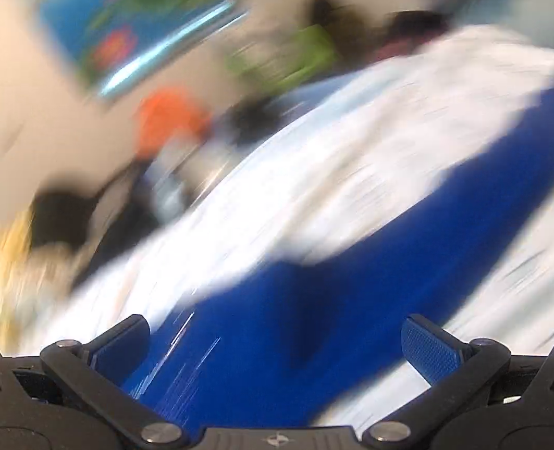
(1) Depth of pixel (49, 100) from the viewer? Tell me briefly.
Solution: Looking through the camera, pixel (49, 100) is about 193.8 cm away.
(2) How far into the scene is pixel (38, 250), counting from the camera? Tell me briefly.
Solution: Pixel (38, 250) appears at a camera distance of 95.5 cm.
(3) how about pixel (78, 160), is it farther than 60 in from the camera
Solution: Yes.
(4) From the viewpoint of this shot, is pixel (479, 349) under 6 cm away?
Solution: No.
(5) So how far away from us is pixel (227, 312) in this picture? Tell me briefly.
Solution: The camera sees pixel (227, 312) at a depth of 36.3 cm.
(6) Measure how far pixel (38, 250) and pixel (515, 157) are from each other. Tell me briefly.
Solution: The segment joining pixel (38, 250) and pixel (515, 157) has a length of 111.3 cm.
